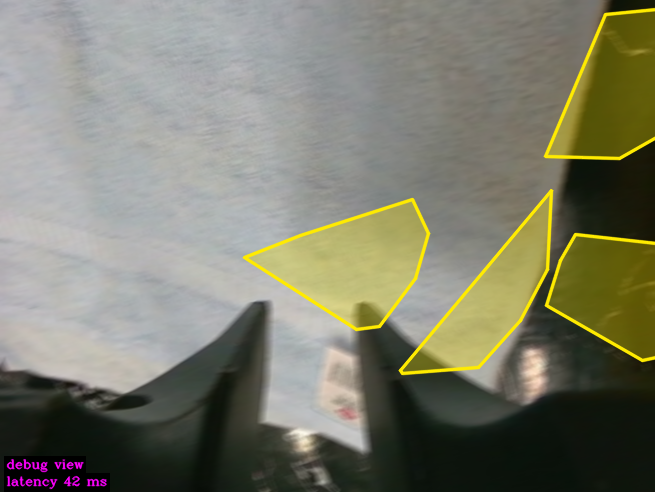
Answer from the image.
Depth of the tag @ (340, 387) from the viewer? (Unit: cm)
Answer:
23.0
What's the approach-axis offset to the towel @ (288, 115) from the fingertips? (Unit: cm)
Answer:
6.5
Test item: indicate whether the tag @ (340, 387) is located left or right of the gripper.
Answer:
right
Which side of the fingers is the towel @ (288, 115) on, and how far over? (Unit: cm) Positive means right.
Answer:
-0.8
